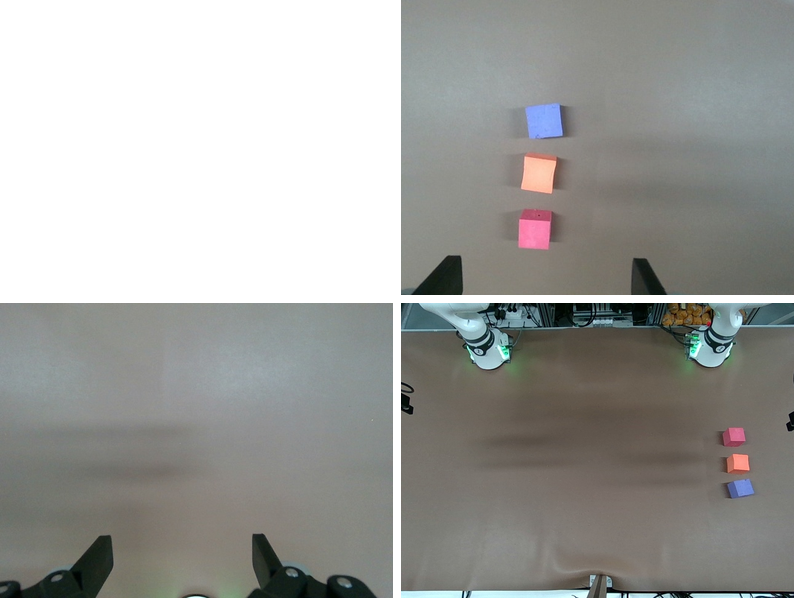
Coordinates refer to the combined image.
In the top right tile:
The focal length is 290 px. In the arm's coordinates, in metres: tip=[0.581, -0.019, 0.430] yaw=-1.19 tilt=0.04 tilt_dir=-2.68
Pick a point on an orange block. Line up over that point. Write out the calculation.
Orange block: at (539, 173)
Going straight down, the gripper lands at: (559, 168)
Offset right in the picture: about -0.039 m
Offset up in the picture: about -0.003 m
Picture right, in the arm's axes = (cos(yaw), sin(yaw)) = (cos(-1.19), sin(-1.19)) = (0.372, -0.928)
Picture up, in the arm's axes = (-sin(yaw), cos(yaw)) = (0.928, 0.372)
Move = offset right * picture right + offset up * picture up = -0.039 * (0.372, -0.928) + (-0.003) * (0.928, 0.372) = (-0.017, 0.035) m
New position = tip + move = (0.581, -0.019) + (-0.017, 0.035) = (0.564, 0.016) m
Length of the move = sqrt((-0.017)^2 + 0.035^2) = 0.039 m
Lined up before the move (within 0.02 m)? 0.039 >= 0.02, so no
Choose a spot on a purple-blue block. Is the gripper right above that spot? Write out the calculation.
Purple-blue block: at (545, 121)
Going straight down, the gripper lands at: (559, 168)
Offset right in the picture: about -0.024 m
Offset up in the picture: about 0.095 m
Picture right, in the arm's axes = (cos(yaw), sin(yaw)) = (cos(-1.19), sin(-1.19)) = (0.372, -0.928)
Picture up, in the arm's axes = (-sin(yaw), cos(yaw)) = (0.928, 0.372)
Move = offset right * picture right + offset up * picture up = -0.024 * (0.372, -0.928) + 0.095 * (0.928, 0.372) = (0.079, 0.058) m
New position = tip + move = (0.581, -0.019) + (0.079, 0.058) = (0.660, 0.039) m
Length of the move = sqrt(0.079^2 + 0.058^2) = 0.098 m
Lined up (within 0.02 m)? 0.098 >= 0.02, so no
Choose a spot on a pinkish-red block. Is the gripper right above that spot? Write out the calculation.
Pinkish-red block: at (535, 230)
Going straight down, the gripper lands at: (559, 168)
Offset right in the picture: about -0.050 m
Offset up in the picture: about -0.114 m
Picture right, in the arm's axes = (cos(yaw), sin(yaw)) = (cos(-1.19), sin(-1.19)) = (0.372, -0.928)
Picture up, in the arm's axes = (-sin(yaw), cos(yaw)) = (0.928, 0.372)
Move = offset right * picture right + offset up * picture up = -0.050 * (0.372, -0.928) + (-0.114) * (0.928, 0.372) = (-0.124, 0.004) m
New position = tip + move = (0.581, -0.019) + (-0.124, 0.004) = (0.457, -0.015) m
Length of the move = sqrt((-0.124)^2 + 0.004^2) = 0.124 m
Lined up (within 0.02 m)? 0.124 >= 0.02, so no
